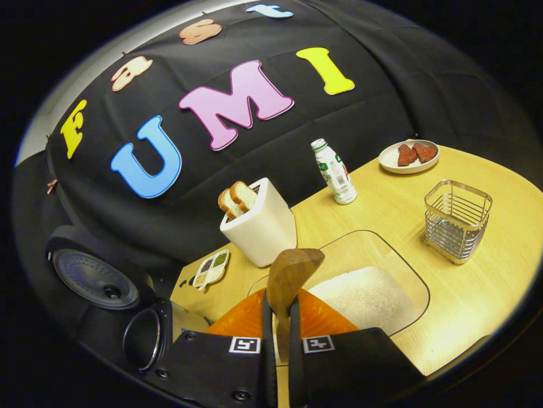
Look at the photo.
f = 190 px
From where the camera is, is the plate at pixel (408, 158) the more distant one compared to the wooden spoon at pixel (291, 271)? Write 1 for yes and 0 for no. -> 1
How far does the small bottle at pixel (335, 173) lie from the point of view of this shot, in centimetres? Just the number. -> 42.4
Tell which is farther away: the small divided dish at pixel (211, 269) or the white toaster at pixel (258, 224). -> small divided dish
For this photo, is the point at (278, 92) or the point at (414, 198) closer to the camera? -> point at (414, 198)
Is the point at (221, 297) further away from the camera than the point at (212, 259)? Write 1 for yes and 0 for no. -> 0
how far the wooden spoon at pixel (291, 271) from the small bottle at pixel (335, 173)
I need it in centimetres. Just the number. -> 38.1
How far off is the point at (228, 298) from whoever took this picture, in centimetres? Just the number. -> 38.6
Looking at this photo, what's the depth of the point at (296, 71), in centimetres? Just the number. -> 53.6
